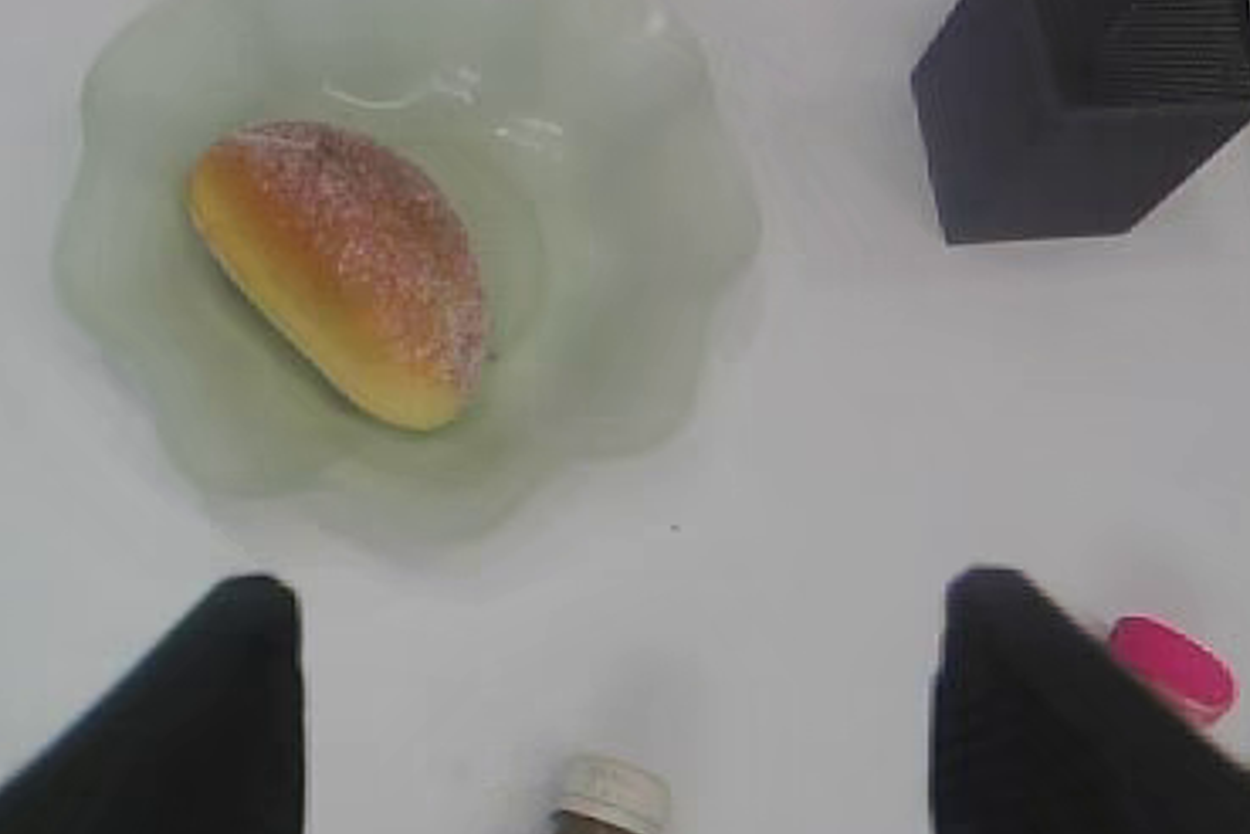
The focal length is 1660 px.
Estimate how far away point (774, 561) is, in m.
0.551
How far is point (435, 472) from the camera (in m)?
0.536
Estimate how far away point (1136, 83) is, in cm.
58.1
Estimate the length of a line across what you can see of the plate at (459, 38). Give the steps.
True span ≈ 20.9 cm
Edge pixels: (83, 166), (742, 270)
Span in pixels = √((742 - 83)² + (270 - 166)²) = 667 px
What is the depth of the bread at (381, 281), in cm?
52.4
